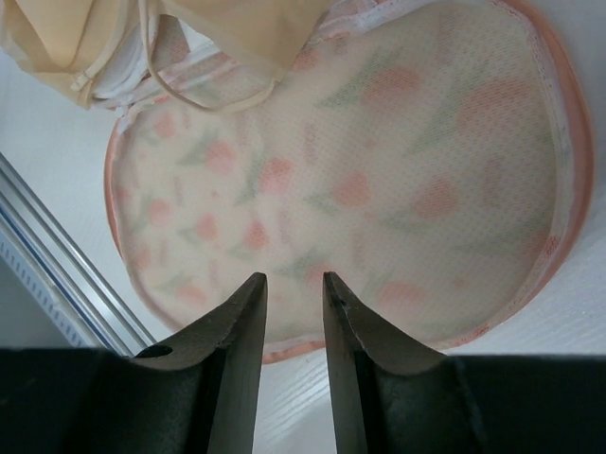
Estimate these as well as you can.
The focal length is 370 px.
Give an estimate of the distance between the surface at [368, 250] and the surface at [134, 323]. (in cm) ~26.0 cm
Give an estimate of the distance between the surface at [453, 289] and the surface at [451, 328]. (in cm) ~2.3 cm
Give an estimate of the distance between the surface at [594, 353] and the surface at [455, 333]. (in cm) ~5.9 cm
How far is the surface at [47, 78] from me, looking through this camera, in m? ~0.246 m
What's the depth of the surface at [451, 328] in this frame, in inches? ~7.6 in
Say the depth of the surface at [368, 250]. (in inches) ~8.0 in
